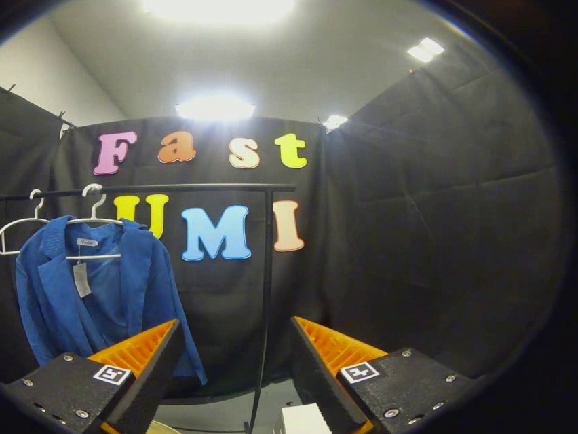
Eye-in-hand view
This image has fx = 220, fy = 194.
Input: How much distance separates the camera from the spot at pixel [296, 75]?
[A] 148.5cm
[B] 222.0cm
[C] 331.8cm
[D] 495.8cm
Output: [B] 222.0cm
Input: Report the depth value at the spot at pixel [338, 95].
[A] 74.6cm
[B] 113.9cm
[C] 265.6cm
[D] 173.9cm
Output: [C] 265.6cm
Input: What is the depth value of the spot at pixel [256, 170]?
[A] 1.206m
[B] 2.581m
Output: [A] 1.206m
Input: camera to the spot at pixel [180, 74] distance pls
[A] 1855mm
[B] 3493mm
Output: [A] 1855mm
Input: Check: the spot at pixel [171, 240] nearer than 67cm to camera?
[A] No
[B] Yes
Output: [A] No
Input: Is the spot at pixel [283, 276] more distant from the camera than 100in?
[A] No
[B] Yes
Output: [A] No
